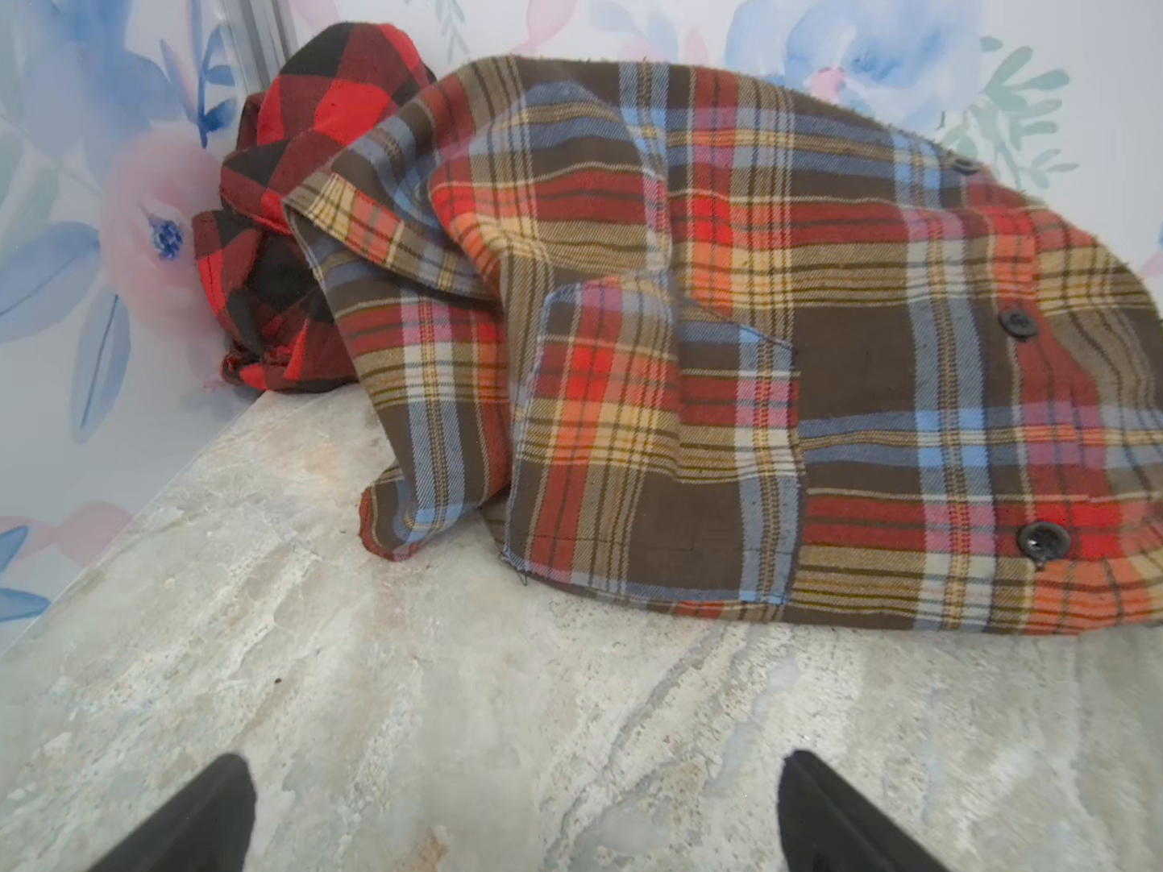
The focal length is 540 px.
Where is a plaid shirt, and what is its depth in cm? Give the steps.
Position in the image: (702, 318)
Edge pixels: (755, 618), (789, 91)
Size in the image = √((789 - 755)² + (618 - 91)²) = 528 px
Physical size ≈ 19.9 cm
Distance from the camera = focal length · physical size / size in the image = 540 · 19.9 / 528 = 20.4 cm
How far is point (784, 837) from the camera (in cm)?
9.2
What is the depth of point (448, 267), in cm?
21.7
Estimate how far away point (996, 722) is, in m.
0.185
